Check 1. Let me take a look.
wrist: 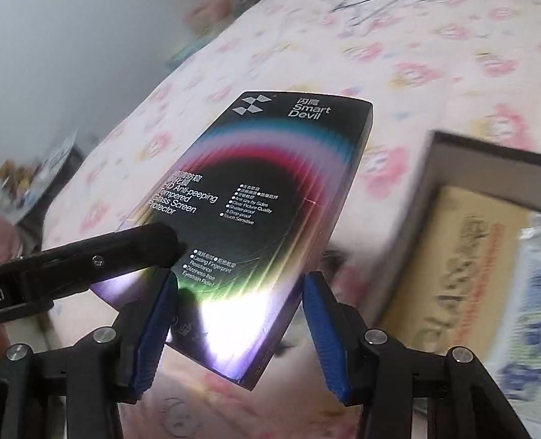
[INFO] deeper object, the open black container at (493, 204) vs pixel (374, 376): The open black container at (493, 204).
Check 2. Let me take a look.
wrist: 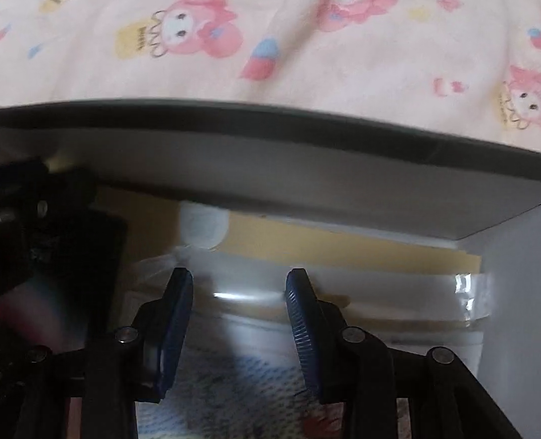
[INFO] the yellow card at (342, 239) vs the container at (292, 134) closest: The container.
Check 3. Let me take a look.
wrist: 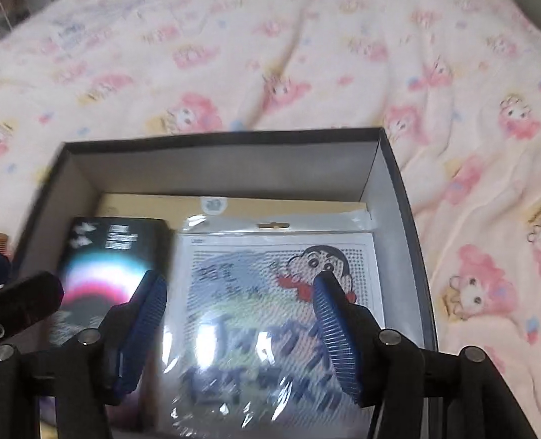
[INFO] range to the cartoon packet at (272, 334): 22cm.
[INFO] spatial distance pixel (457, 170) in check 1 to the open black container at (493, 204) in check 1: 6cm.
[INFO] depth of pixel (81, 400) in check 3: 5cm.
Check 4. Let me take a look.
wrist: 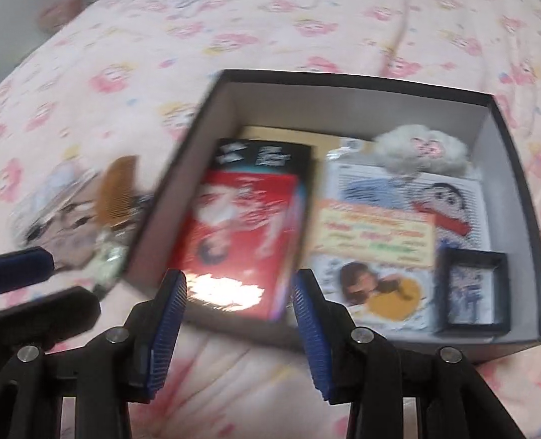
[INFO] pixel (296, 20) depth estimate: 52cm.
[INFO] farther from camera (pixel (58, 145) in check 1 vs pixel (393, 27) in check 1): Pixel (58, 145) in check 1.
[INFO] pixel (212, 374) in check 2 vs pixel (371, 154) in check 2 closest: Pixel (371, 154) in check 2.
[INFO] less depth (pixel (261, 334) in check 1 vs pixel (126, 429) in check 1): Pixel (261, 334) in check 1.
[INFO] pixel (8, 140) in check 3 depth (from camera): 37cm.
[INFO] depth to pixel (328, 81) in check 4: 28cm.
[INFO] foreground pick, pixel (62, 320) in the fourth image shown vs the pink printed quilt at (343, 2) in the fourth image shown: Pixel (62, 320) in the fourth image shown.
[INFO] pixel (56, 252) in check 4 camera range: 31cm.
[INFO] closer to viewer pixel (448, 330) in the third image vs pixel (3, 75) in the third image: Pixel (448, 330) in the third image.
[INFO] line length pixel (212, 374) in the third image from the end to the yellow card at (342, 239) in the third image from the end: 8cm.
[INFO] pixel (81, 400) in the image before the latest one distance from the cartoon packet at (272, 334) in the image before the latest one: 18cm.
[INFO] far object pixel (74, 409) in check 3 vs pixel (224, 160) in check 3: Pixel (224, 160) in check 3.
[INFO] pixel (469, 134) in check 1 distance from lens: 35cm.
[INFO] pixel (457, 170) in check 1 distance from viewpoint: 29cm.
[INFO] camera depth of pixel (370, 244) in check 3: 26cm.
